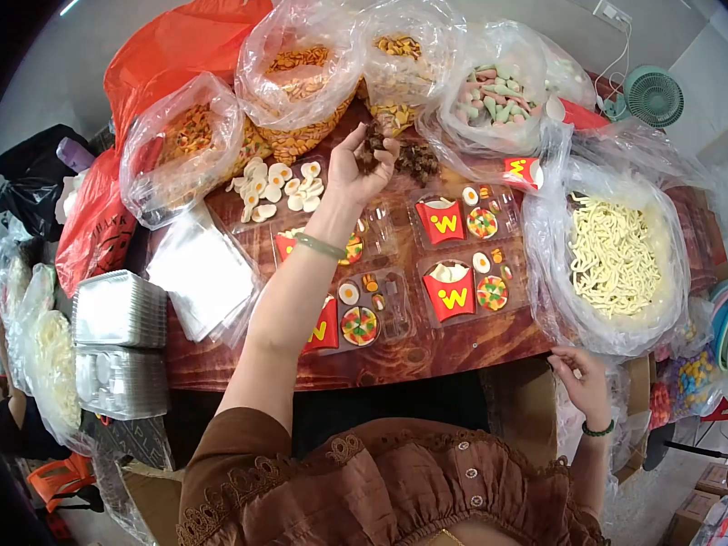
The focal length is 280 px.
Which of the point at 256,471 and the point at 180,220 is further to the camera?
the point at 180,220

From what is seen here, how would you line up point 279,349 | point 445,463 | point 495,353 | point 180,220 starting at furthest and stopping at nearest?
point 180,220 → point 495,353 → point 279,349 → point 445,463

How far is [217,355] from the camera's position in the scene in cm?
43.8

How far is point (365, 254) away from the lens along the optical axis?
44.9 centimetres

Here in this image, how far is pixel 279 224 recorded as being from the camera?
47.7 centimetres

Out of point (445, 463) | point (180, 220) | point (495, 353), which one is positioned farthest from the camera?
point (180, 220)

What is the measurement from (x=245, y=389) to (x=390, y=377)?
236 millimetres

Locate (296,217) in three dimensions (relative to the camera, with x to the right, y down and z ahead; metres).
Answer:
(-0.121, -0.098, 0.482)

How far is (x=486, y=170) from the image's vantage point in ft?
1.587

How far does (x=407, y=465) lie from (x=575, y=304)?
1.324 ft

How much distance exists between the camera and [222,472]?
0.131m

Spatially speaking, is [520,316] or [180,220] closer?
[520,316]

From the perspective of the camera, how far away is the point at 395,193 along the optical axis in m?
0.484

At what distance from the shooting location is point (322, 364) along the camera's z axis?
0.423 m

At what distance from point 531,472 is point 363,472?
0.197 m

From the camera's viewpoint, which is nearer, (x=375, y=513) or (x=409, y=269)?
(x=375, y=513)

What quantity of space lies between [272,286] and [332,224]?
4.11 inches

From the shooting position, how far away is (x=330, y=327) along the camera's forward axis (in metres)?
0.418

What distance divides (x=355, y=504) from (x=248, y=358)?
8.01 inches

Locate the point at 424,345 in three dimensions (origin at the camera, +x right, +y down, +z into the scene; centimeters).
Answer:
(9.4, 11.5, 42.3)

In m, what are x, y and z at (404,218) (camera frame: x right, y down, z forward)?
(0.068, -0.094, 0.469)

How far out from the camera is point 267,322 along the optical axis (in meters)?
0.316

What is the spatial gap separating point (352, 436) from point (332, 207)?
0.257 m
